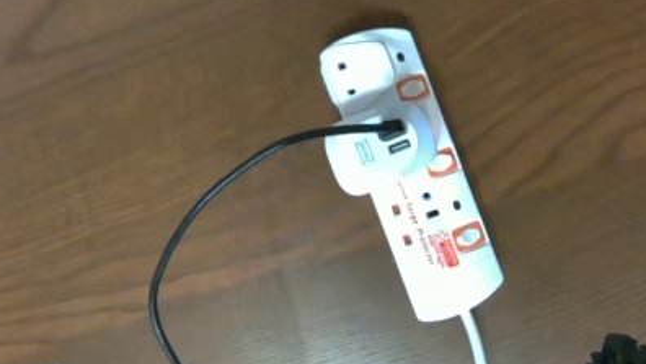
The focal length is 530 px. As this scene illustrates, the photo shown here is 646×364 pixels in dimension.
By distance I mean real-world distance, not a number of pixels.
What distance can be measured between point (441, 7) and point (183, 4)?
0.652 feet

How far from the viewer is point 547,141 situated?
37.9 centimetres

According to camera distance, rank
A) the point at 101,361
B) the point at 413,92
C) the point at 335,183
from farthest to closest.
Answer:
1. the point at 101,361
2. the point at 335,183
3. the point at 413,92

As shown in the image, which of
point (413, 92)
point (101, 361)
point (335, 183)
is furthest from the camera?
point (101, 361)

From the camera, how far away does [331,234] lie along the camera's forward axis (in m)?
0.402

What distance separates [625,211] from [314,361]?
25.0 cm

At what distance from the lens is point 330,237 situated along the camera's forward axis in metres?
0.402

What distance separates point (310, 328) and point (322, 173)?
12.0 centimetres

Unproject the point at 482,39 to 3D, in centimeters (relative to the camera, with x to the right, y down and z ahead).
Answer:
(11.4, -10.1, 38.6)

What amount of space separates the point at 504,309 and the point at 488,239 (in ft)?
0.186

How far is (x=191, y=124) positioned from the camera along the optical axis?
0.419 meters

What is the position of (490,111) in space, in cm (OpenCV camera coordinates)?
(12.0, -5.0, 38.5)

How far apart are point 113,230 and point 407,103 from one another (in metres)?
0.257

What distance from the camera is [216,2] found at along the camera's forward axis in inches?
16.37

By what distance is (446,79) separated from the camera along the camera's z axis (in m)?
0.390

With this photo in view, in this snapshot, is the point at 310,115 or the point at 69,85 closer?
the point at 310,115

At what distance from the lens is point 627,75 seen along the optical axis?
37.2 centimetres

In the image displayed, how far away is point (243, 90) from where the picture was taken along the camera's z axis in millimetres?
412

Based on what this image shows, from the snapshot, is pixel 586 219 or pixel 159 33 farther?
pixel 159 33

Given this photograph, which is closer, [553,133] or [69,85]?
[553,133]

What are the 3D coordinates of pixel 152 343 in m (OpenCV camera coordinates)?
(-0.140, 0.133, 0.425)

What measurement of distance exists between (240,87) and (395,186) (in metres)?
0.144

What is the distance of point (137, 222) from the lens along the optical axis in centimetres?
42.7
